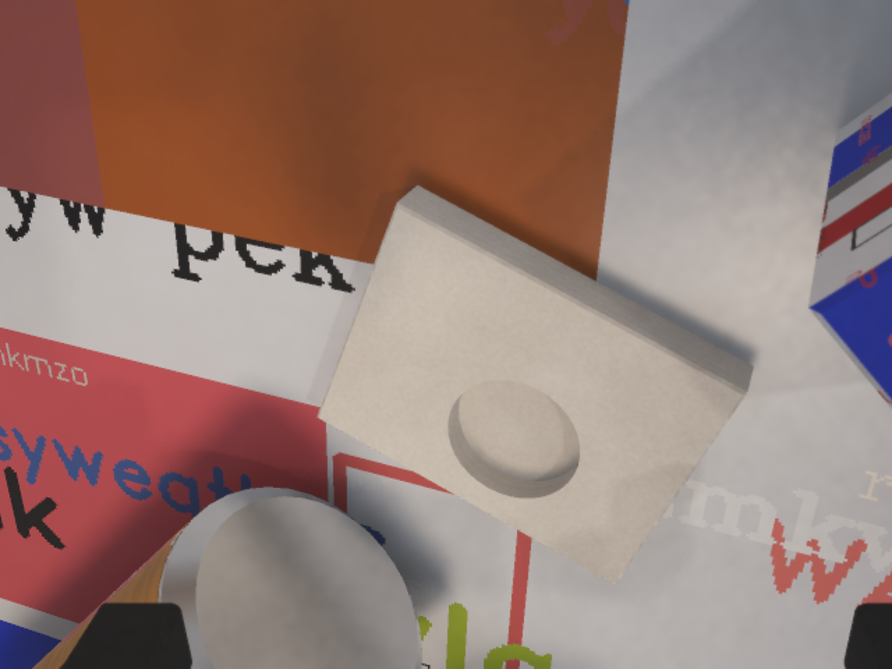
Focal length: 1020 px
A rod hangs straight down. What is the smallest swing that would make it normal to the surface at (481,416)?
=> ~0 degrees
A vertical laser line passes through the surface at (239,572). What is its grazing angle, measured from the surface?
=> ~0 degrees
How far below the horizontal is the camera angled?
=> ~54 degrees
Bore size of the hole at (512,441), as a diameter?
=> ~1 inch
